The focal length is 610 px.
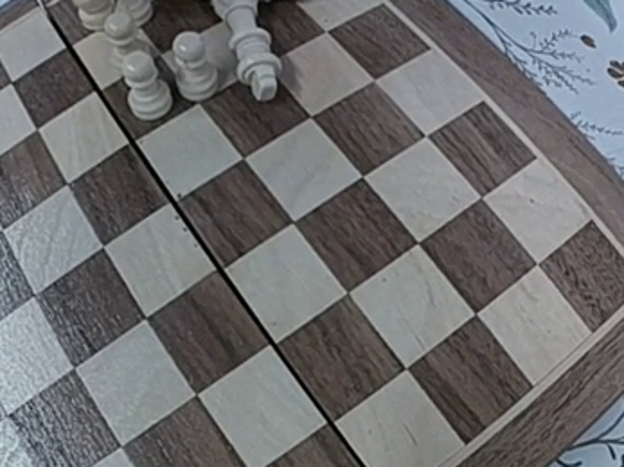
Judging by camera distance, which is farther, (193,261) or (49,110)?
(49,110)

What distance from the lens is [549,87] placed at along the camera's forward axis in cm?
26.0

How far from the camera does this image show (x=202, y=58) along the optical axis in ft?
0.68

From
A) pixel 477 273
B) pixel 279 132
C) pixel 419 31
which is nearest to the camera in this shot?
pixel 477 273

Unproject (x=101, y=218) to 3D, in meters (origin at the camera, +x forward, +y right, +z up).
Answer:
(0.207, -0.074, 0.006)

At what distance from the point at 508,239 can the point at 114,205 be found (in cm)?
13.8

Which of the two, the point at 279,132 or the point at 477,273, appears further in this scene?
the point at 279,132

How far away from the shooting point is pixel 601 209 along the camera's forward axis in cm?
20.9

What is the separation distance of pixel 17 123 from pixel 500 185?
187mm

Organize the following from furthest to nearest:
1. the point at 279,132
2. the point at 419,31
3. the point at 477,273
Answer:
1. the point at 419,31
2. the point at 279,132
3. the point at 477,273

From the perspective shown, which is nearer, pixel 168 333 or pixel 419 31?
pixel 168 333

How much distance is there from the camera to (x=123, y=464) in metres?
0.17

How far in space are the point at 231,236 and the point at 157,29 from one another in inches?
3.95

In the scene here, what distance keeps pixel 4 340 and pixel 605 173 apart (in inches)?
8.92

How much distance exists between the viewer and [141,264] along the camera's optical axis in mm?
200

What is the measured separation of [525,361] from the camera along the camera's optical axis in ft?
0.61

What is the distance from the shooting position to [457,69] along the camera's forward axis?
0.23 m

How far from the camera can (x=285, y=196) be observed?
0.21 meters

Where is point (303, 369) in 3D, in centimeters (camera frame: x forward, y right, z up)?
(18.7, -0.3, -4.2)

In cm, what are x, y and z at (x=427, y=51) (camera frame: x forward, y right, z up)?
(23.6, 4.6, 7.3)

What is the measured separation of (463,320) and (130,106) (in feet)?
0.46

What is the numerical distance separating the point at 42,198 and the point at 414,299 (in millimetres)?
137

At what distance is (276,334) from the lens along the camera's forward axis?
0.627 feet
